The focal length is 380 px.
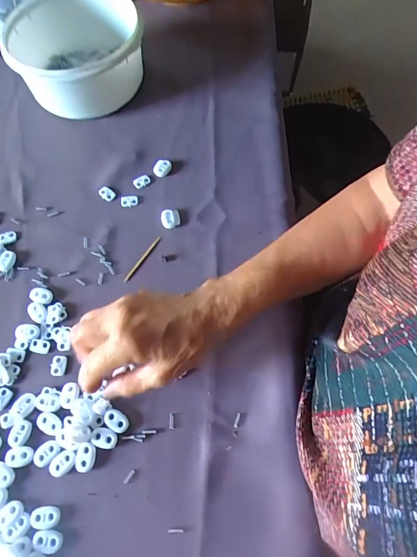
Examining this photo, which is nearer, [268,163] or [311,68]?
[268,163]

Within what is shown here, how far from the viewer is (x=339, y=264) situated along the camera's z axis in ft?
1.045

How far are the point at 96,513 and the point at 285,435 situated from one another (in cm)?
16.5

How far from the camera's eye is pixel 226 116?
1.449ft

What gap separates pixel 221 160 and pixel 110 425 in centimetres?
30.0

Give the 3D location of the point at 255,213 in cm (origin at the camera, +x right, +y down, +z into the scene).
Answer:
(5.0, -7.0, 41.1)

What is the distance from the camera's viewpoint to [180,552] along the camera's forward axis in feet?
0.959

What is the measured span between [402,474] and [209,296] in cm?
16.2

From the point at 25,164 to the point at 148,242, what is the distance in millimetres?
183

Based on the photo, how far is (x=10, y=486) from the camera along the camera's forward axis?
0.307 meters

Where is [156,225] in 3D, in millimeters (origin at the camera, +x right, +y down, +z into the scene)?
(-56, -58, 405)

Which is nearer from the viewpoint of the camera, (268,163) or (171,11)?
(268,163)

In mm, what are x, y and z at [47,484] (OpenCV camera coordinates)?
(-132, 168, 309)

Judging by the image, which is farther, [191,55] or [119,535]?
[191,55]

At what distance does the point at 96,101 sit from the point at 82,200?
120mm

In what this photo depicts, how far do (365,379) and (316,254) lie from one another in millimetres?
101

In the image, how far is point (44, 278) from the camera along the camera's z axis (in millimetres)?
381

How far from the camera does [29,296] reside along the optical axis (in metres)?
0.371

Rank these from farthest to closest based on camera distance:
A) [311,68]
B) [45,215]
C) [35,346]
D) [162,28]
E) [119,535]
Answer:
[311,68], [162,28], [45,215], [35,346], [119,535]

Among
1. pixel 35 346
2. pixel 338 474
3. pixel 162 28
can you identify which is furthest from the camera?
pixel 162 28

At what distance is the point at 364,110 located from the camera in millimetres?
812

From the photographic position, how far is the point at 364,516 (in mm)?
229

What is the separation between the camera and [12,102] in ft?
1.541
